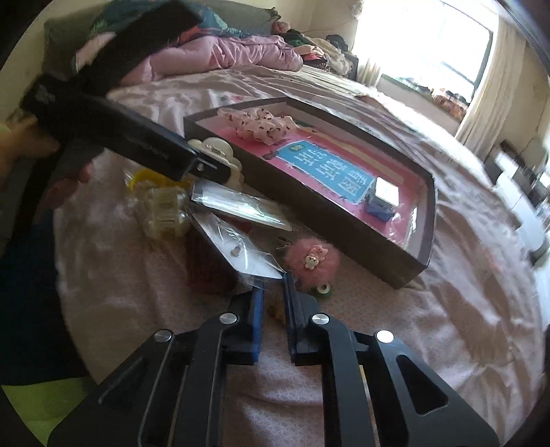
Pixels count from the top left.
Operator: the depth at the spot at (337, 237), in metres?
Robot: 0.169 metres
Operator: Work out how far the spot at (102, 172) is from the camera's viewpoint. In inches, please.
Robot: 7.0 inches
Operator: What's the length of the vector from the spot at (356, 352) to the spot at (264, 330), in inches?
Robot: 2.6 inches
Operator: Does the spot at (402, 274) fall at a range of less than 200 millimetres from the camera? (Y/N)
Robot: Y
